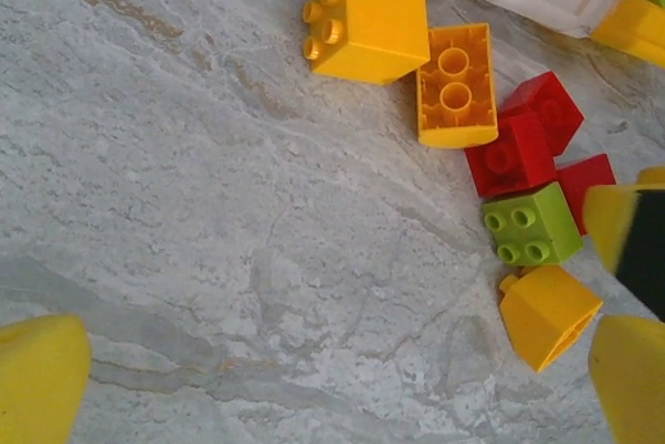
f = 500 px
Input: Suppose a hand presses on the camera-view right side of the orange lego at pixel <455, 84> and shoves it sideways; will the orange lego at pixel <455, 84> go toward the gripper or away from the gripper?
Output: Toward the gripper
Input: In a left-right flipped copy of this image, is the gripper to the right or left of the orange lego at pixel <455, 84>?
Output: Right
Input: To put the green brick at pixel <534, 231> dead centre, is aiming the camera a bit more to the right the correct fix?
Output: Yes
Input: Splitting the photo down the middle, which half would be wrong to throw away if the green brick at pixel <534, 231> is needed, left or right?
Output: Right
